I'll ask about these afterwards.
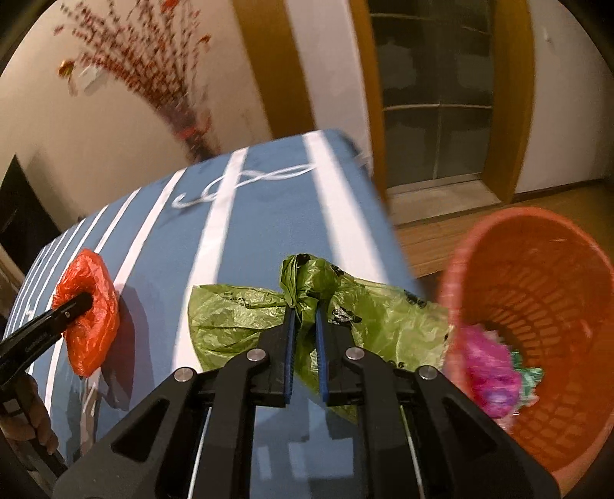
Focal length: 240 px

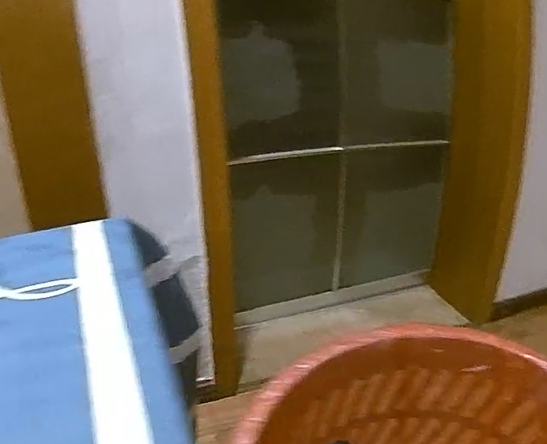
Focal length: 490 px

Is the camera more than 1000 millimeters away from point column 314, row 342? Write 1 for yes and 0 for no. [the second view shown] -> 1
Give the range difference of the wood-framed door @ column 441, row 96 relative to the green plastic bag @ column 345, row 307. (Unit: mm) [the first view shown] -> 818 millimeters
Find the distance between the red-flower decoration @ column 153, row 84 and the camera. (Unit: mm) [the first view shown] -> 331 millimeters
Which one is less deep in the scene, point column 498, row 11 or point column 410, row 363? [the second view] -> point column 410, row 363
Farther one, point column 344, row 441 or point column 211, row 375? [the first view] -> point column 344, row 441
